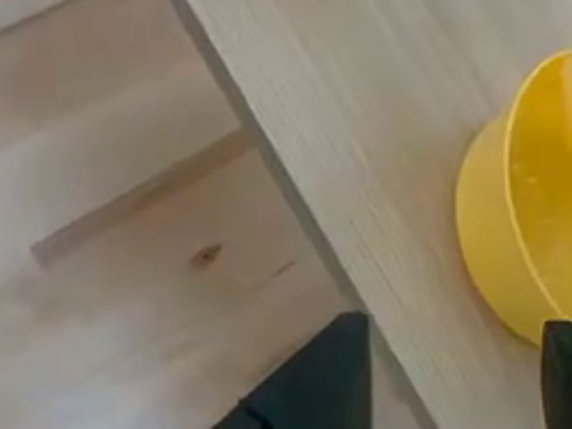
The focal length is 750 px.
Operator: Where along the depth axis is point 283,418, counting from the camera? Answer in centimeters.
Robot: approx. 7.3 cm
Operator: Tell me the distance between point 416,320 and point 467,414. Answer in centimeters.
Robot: approx. 3.7 cm
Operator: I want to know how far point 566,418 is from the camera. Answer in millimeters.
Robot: approx. 89 mm
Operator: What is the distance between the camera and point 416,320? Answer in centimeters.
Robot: approx. 25.1 cm
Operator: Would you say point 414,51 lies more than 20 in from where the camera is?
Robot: no
